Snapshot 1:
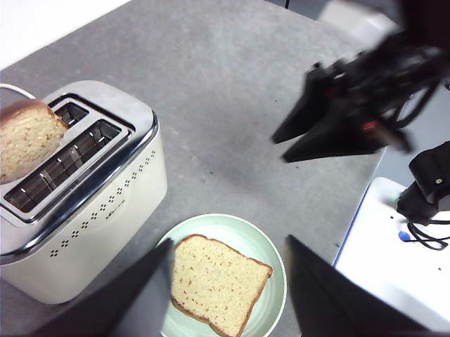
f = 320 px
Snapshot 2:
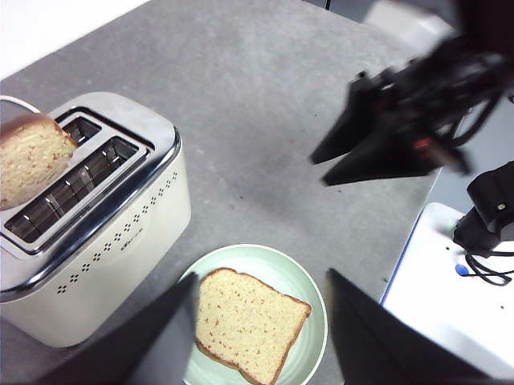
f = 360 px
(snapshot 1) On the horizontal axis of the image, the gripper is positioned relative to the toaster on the right.
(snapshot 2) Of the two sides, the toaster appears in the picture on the left.
